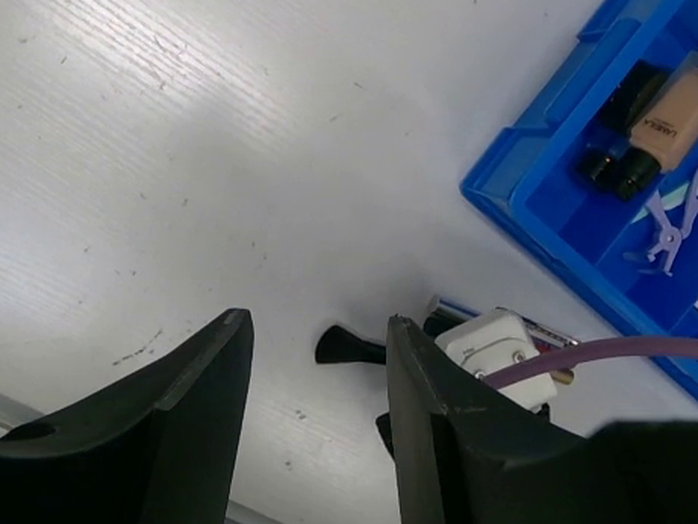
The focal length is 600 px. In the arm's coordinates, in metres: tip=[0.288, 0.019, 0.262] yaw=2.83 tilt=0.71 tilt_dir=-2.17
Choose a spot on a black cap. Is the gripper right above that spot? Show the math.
Black cap: at (639, 168)
Going straight down, the gripper lands at: (241, 207)
Gap right in the image ≈ 0.241 m
Gap up in the image ≈ 0.027 m
Image right, in the arm's axes = (cos(yaw), sin(yaw)) = (cos(2.83), sin(2.83)) = (-0.952, 0.307)
Image up, in the arm's axes = (-sin(yaw), cos(yaw)) = (-0.307, -0.952)
Move = gap right × image right + gap up × image up = 0.241 × (-0.952, 0.307) + 0.027 × (-0.307, -0.952) = (-0.238, 0.048) m
Goal = tip + move = (0.288, 0.019) + (-0.238, 0.048) = (0.050, 0.067) m
Length of the move = √((-0.238)² + 0.048²) = 0.243 m
Lined up (within 0.02 m)? 0.243 ≥ 0.02, so no
